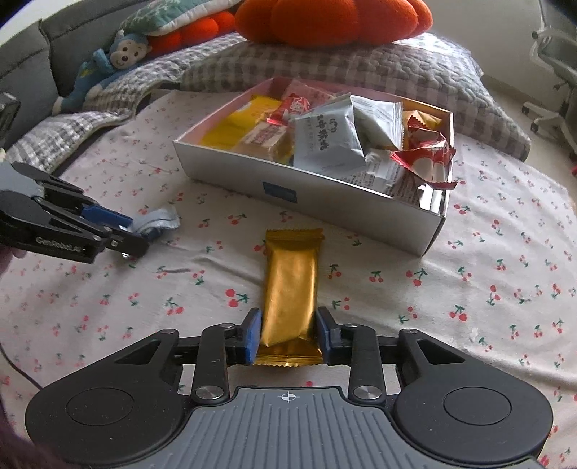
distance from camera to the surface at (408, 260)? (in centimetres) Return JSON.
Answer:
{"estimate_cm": 19.3}
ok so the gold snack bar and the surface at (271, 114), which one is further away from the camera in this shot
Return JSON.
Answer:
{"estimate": "surface at (271, 114)"}
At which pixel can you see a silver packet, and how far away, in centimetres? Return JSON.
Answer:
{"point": [158, 218], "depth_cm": 22.1}
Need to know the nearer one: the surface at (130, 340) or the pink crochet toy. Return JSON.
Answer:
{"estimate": null}
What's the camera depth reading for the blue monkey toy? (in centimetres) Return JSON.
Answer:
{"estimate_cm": 46.6}
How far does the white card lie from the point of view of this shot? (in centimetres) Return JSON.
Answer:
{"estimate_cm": null}
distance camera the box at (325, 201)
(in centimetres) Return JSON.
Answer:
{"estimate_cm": 20.2}
